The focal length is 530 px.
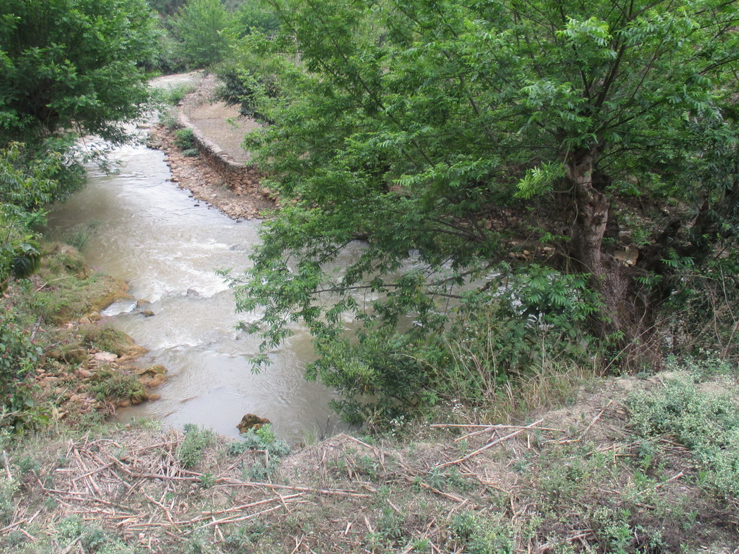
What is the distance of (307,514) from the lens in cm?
303

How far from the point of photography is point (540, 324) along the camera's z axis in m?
5.60

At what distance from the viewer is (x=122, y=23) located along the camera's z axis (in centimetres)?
1087

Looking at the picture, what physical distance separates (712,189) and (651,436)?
3.37 m

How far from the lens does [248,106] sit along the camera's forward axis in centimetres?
1896

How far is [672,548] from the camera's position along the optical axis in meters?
2.71

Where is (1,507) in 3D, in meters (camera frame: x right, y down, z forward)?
(-2.09, 1.31, 2.96)

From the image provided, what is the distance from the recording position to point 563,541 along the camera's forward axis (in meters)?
2.76

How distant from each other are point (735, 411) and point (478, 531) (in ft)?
6.65

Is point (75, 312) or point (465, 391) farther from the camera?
point (75, 312)

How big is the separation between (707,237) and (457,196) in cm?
268

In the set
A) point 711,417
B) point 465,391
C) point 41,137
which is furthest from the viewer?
point 41,137

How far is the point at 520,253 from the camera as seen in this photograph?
667 cm

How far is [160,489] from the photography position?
336 centimetres

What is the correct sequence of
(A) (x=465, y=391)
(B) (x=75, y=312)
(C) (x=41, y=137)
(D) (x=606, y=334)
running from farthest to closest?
(C) (x=41, y=137) → (B) (x=75, y=312) → (D) (x=606, y=334) → (A) (x=465, y=391)

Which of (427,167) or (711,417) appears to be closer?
(711,417)

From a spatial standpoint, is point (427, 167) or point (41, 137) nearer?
point (427, 167)

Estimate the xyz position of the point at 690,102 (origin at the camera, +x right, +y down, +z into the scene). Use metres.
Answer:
(2.65, -1.45, 4.52)

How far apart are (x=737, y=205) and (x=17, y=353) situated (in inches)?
277

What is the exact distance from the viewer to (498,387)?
4.73 meters

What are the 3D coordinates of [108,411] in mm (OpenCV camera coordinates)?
(-3086, 1591, 6201)

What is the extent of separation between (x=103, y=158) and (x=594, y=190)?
13.6m

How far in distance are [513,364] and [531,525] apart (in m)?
2.30
